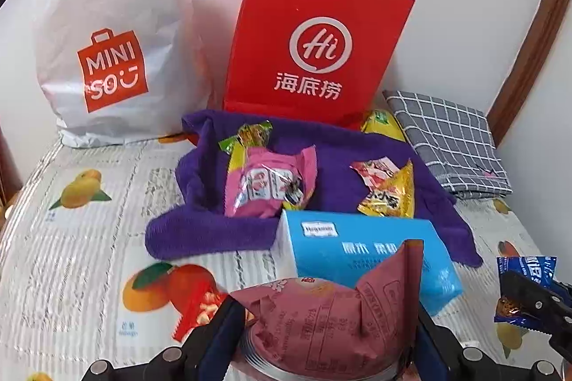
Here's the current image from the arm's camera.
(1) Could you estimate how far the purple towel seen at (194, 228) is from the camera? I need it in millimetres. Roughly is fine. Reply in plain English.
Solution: Depth: 205 mm.
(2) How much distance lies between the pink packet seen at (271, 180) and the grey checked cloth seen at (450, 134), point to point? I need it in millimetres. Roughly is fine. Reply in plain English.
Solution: The distance is about 455 mm.
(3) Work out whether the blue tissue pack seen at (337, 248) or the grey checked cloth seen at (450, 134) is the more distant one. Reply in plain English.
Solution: the grey checked cloth
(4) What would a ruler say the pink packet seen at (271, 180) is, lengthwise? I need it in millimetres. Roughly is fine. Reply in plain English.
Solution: My estimate is 88 mm.
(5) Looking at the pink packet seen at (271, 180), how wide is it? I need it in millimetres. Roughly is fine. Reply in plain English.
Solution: About 60 mm.
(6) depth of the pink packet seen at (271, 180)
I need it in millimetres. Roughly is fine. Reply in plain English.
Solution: 233 mm or so.
